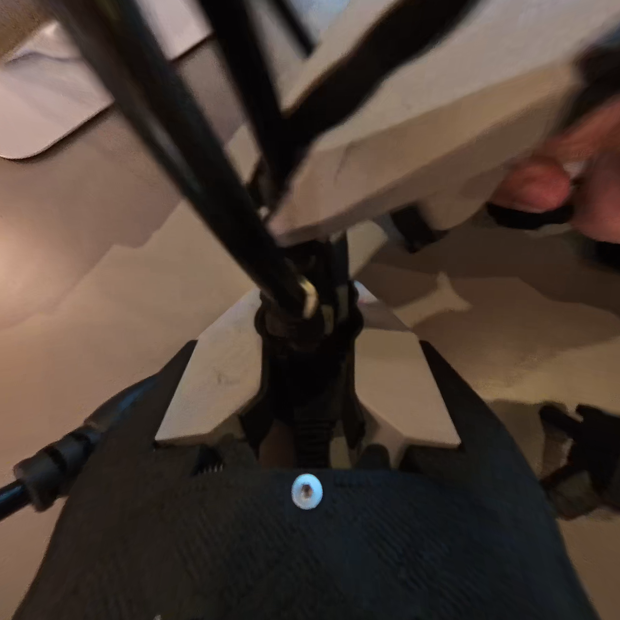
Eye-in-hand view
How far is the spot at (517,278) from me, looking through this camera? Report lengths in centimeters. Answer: Roughly 15.2 cm
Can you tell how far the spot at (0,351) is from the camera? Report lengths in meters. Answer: Roughly 0.151 m
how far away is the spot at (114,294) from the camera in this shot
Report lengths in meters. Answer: Roughly 0.158 m
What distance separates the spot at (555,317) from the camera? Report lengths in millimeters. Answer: Roughly 146 mm
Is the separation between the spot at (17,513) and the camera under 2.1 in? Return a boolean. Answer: False
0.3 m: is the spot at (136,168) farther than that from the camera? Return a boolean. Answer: False
